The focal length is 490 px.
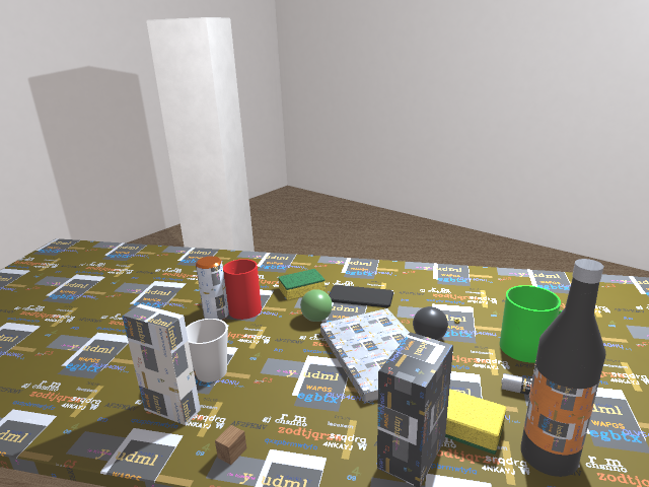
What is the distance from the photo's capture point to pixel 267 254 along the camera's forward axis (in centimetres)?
133.1

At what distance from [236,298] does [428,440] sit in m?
0.517

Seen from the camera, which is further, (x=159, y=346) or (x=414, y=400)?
(x=159, y=346)

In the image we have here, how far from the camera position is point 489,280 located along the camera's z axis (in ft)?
3.789

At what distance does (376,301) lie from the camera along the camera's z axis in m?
1.068

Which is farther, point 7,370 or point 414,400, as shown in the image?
point 7,370

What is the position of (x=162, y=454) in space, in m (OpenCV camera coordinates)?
(-0.238, 0.309, 0.715)

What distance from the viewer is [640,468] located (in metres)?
0.664

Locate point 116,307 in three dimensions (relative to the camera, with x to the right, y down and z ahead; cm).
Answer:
(-47.1, 14.5, 109.8)

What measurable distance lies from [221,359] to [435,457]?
38.5 centimetres

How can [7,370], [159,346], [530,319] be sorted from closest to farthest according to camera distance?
[159,346], [530,319], [7,370]

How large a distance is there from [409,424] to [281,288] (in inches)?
22.42

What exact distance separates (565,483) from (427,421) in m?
0.215

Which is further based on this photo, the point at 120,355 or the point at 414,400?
the point at 120,355

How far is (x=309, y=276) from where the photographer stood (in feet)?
3.725

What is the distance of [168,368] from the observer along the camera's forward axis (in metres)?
0.724

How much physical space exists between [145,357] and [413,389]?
0.408m

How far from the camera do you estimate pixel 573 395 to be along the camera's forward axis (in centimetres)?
60.0

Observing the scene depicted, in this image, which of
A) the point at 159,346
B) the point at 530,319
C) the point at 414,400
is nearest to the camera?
the point at 414,400

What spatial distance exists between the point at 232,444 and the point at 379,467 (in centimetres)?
20.8

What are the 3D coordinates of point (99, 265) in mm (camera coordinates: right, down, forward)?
(-602, 58, 1303)

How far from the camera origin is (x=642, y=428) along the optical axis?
28.64 inches

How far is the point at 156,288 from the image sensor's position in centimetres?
117.4
